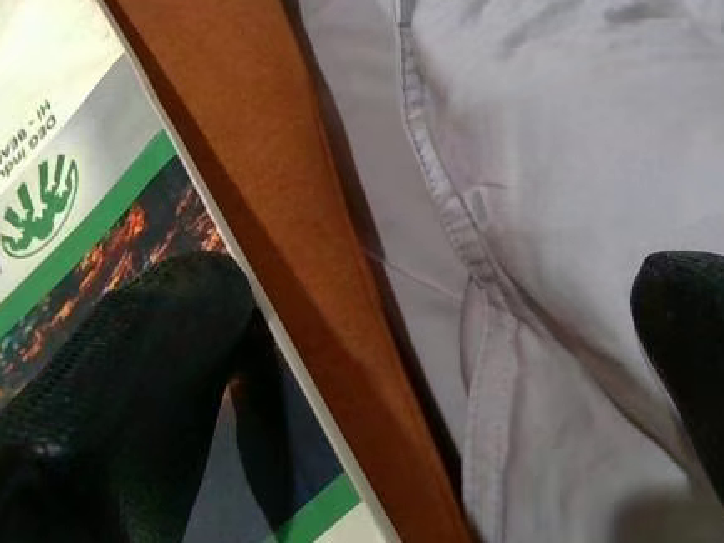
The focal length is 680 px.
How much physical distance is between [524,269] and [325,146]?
0.168 feet

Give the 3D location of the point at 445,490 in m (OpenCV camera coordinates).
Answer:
(0.014, 0.035, 0.110)

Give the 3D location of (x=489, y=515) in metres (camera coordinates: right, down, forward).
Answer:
(0.023, 0.043, 0.122)

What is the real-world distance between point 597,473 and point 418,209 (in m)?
0.085

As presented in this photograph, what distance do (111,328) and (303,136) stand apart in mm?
83

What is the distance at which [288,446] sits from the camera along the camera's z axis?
10.0 centimetres

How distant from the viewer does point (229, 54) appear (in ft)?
0.542

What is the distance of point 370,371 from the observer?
120mm

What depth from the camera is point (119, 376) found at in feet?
0.227

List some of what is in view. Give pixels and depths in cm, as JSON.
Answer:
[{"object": "grey sheet", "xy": [619, 52], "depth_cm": 16.8}]

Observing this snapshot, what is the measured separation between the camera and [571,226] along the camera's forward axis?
0.139 meters

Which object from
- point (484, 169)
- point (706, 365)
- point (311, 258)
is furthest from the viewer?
point (484, 169)

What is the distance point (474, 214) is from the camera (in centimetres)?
16.0

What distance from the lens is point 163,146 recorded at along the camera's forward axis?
0.442 feet

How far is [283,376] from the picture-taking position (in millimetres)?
101

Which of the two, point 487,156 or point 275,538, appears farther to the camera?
point 487,156

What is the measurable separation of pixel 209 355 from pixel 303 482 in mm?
27

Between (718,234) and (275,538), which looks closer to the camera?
(275,538)
